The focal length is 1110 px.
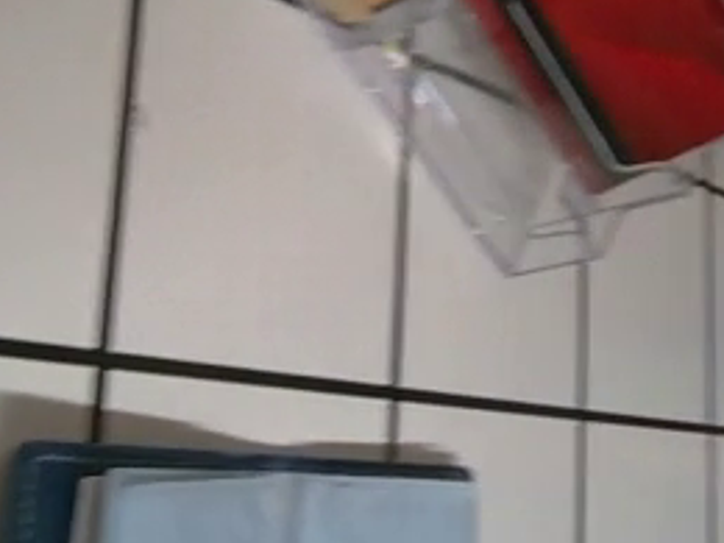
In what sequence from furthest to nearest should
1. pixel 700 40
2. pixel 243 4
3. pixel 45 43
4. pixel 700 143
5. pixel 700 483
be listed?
pixel 700 483 → pixel 700 143 → pixel 700 40 → pixel 243 4 → pixel 45 43

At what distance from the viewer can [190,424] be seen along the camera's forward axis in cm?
25.5

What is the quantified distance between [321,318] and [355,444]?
0.04 metres

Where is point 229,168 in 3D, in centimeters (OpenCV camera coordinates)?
(-3.3, -2.5, 26.8)

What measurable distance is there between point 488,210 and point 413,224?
3.7 cm

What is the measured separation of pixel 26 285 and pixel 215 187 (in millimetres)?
59

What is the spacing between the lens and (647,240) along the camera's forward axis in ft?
1.41

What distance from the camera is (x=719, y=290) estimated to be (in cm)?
47.4

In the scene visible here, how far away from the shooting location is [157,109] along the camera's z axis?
0.828ft

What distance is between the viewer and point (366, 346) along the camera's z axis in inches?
11.92

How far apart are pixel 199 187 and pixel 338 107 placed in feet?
0.19

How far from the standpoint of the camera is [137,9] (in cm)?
25.0

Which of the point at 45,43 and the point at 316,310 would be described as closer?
the point at 45,43

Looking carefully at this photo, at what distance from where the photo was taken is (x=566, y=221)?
384 mm

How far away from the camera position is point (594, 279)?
0.40m

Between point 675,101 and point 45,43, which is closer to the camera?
point 45,43

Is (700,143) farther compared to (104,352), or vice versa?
(700,143)

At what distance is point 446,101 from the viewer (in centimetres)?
33.7

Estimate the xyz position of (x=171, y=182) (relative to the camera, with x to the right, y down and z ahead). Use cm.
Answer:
(-4.5, -2.1, 25.4)

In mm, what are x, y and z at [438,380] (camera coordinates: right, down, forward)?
(22, 31, 327)

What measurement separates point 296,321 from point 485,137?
0.339 feet

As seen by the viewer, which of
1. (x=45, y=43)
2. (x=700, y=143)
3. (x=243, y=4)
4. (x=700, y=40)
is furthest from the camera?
(x=700, y=143)
